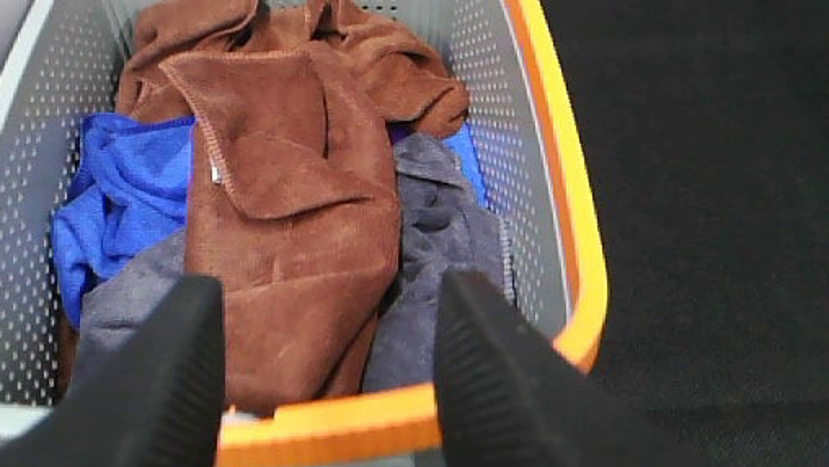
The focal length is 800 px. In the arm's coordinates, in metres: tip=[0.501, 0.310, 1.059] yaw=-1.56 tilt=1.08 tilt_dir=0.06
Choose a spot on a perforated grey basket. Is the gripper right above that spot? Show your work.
Perforated grey basket: at (509, 90)
Spot straight below the gripper: below the image
Error right in the image ≈ 0.084 m
Error up in the image ≈ 0.228 m
Image right, in the arm's axes = (cos(yaw), sin(yaw)) = (cos(-1.56), sin(-1.56)) = (0.011, -1.000)
Image up, in the arm's axes = (-sin(yaw), cos(yaw)) = (1.000, 0.011)
Move = error right * image right + error up * image up = 0.084 * (0.011, -1.000) + 0.228 * (1.000, 0.011) = (0.229, -0.081) m
Goal = tip + move = (0.501, 0.310) + (0.229, -0.081) = (0.730, 0.229) m
Length of the move = sqrt(0.229^2 + (-0.081)^2) = 0.243 m
Lined up (within 0.02 m)? 0.243 >= 0.02, so no
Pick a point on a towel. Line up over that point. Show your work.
Towel: at (289, 237)
Spot straight below the gripper: below the image
Error right in the image ≈ -0.032 m
Error up in the image ≈ 0.176 m
Image right, in the arm's axes = (cos(yaw), sin(yaw)) = (cos(-1.56), sin(-1.56)) = (0.011, -1.000)
Image up, in the arm's axes = (-sin(yaw), cos(yaw)) = (1.000, 0.011)
Move = error right * image right + error up * image up = -0.032 * (0.011, -1.000) + 0.176 * (1.000, 0.011) = (0.176, 0.034) m
Goal = tip + move = (0.501, 0.310) + (0.176, 0.034) = (0.677, 0.344) m
Length of the move = sqrt(0.176^2 + 0.034^2) = 0.179 m
Lined up to begin with (within 0.02 m)? 0.179 >= 0.02, so no
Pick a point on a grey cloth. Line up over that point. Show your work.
Grey cloth: at (443, 237)
Spot straight below the gripper: below the image
Error right in the image ≈ 0.050 m
Error up in the image ≈ 0.185 m
Image right, in the arm's axes = (cos(yaw), sin(yaw)) = (cos(-1.56), sin(-1.56)) = (0.011, -1.000)
Image up, in the arm's axes = (-sin(yaw), cos(yaw)) = (1.000, 0.011)
Move = error right * image right + error up * image up = 0.050 * (0.011, -1.000) + 0.185 * (1.000, 0.011) = (0.186, -0.048) m
Goal = tip + move = (0.501, 0.310) + (0.186, -0.048) = (0.687, 0.262) m
Length of the move = sqrt(0.186^2 + (-0.048)^2) = 0.192 m
Lined up to begin with (within 0.02 m)? 0.192 >= 0.02, so no
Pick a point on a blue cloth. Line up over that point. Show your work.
Blue cloth: at (115, 188)
Spot straight below the gripper: below the image
Error right in the image ≈ -0.135 m
Error up in the image ≈ 0.219 m
Image right, in the arm's axes = (cos(yaw), sin(yaw)) = (cos(-1.56), sin(-1.56)) = (0.011, -1.000)
Image up, in the arm's axes = (-sin(yaw), cos(yaw)) = (1.000, 0.011)
Move = error right * image right + error up * image up = -0.135 * (0.011, -1.000) + 0.219 * (1.000, 0.011) = (0.218, 0.137) m
Goal = tip + move = (0.501, 0.310) + (0.218, 0.137) = (0.719, 0.447) m
Length of the move = sqrt(0.218^2 + 0.137^2) = 0.257 m
Lined up to begin with (within 0.02 m)? 0.257 >= 0.02, so no
